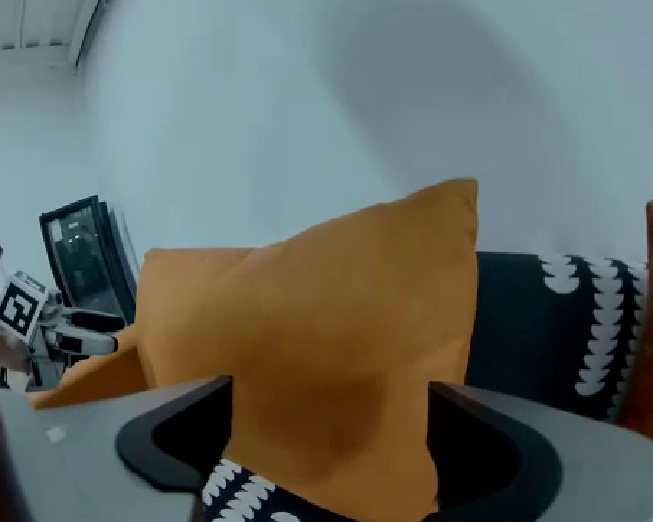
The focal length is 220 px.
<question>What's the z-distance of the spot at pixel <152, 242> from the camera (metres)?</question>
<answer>approx. 0.775 metres</answer>
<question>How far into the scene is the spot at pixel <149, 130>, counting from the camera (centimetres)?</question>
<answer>approx. 59.1 centimetres</answer>
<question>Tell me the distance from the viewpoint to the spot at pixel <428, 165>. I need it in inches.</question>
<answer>approx. 10.9 inches</answer>
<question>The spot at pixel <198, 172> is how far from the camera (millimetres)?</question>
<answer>approx. 499 millimetres</answer>
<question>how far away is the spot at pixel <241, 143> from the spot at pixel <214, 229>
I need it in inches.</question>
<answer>approx. 8.9 inches</answer>
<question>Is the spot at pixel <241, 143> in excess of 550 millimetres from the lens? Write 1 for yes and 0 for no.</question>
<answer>0</answer>
